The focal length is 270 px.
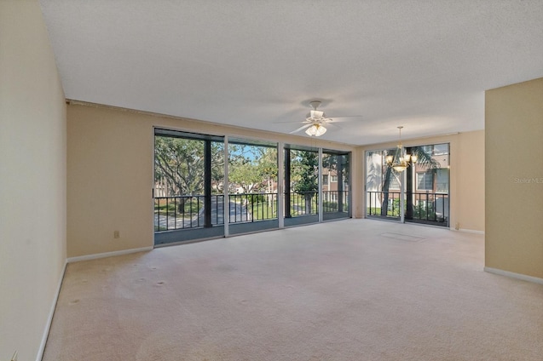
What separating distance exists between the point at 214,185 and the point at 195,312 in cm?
348

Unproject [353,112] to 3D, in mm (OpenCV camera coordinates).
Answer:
(1346, -1115, 4420)

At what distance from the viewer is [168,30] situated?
207cm

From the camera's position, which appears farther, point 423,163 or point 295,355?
point 423,163

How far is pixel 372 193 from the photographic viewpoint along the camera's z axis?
27.2 feet

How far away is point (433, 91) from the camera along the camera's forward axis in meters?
3.40

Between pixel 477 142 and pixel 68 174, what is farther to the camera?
pixel 477 142

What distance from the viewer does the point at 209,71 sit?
9.31 feet

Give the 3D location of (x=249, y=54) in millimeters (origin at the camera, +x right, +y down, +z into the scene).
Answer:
(-201, -1147, 2436)

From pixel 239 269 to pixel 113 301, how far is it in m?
1.44

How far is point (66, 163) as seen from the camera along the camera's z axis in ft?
12.5

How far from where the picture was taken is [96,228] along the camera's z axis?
4.07 m

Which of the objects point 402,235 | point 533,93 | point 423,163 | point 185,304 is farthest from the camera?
point 423,163

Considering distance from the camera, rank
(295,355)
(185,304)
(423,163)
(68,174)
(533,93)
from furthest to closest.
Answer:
(423,163) → (68,174) → (533,93) → (185,304) → (295,355)

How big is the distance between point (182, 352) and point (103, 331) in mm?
748

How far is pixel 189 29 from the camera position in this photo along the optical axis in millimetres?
2064

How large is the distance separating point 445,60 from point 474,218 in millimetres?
4868

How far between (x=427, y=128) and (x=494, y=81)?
8.90 ft

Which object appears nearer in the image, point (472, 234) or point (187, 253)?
point (187, 253)

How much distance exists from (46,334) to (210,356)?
129cm

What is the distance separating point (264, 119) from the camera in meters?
4.89

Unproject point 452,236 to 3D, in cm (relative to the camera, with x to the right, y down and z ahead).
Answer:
(375, 116, 556)

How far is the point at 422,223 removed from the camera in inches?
279
